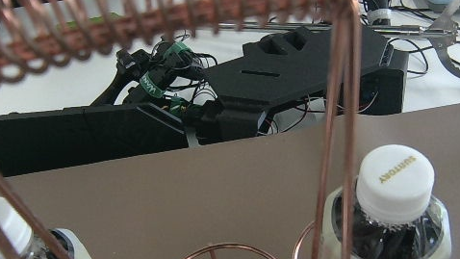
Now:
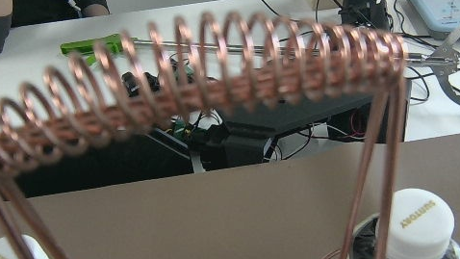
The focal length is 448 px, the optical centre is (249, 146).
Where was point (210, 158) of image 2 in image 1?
[205, 134]
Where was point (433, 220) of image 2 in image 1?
[413, 175]
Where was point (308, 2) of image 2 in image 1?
out of view
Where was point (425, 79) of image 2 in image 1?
[424, 52]
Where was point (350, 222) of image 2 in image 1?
[322, 176]
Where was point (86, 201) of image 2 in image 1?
[80, 177]
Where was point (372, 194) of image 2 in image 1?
hidden
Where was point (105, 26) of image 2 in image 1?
hidden
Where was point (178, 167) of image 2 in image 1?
[173, 142]
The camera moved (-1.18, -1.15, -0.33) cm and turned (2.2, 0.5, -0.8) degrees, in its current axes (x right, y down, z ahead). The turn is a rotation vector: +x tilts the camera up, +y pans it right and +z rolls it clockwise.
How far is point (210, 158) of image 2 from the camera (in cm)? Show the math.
Same point in image 1: (205, 134)
Lens distortion: small
With the camera's turn undone = (205, 134) rotated by (-2.2, -0.5, 0.8) degrees = (201, 151)
Shift in x = 201 - 210 = -9 px, too small to triangulate
Estimated depth ~ 58.7 cm
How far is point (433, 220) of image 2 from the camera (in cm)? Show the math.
Same point in image 1: (413, 175)
Lens distortion: small
With the camera's turn undone = (413, 175) rotated by (-2.2, -0.5, 0.8) degrees = (409, 194)
Shift in y = 194 - 220 = -26 px
Pixels from centre = 194 - 146 = 48 px
Depth = (focal length * move down - pixels from centre * move ahead) / shift = (448 * (-1.15) - 48 * (-0.33)) / (-26) = (-515.2 - (-15.84)) / (-26) = -499.36 / (-26) = 19.2 cm
